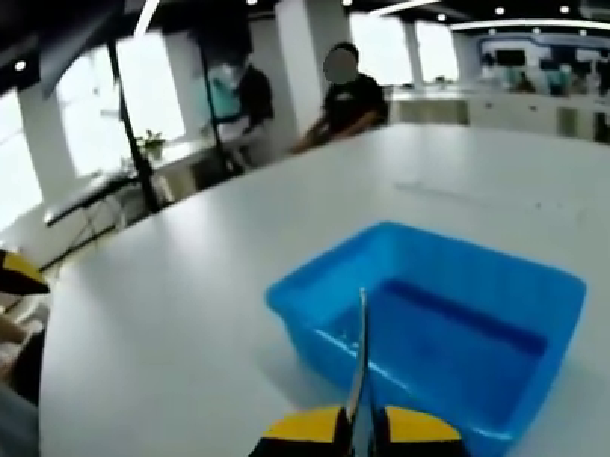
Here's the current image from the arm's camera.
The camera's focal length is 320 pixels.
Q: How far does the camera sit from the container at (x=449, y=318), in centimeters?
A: The container at (x=449, y=318) sits about 20.5 centimeters away.
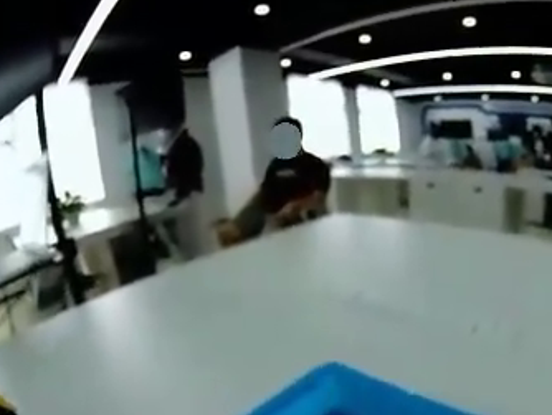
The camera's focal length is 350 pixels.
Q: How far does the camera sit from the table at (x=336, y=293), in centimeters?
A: The table at (x=336, y=293) sits about 56.8 centimeters away.
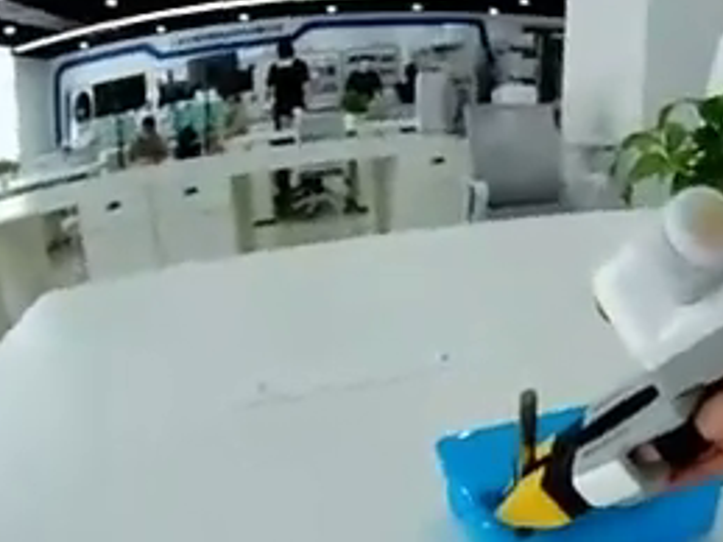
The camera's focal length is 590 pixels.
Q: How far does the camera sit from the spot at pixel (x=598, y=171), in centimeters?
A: The spot at pixel (x=598, y=171) sits about 271.4 centimeters away.
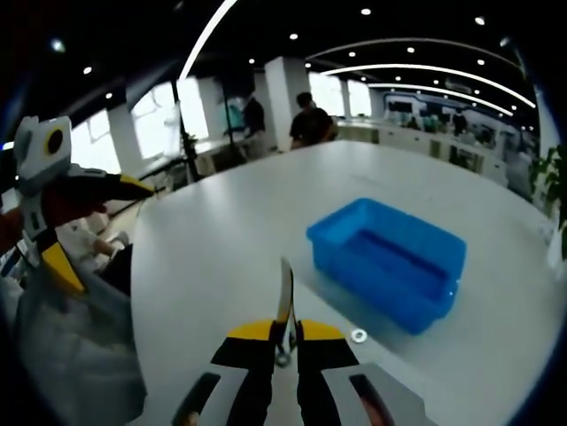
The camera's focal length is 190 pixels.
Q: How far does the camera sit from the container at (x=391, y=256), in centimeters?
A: The container at (x=391, y=256) sits about 22.0 centimeters away.
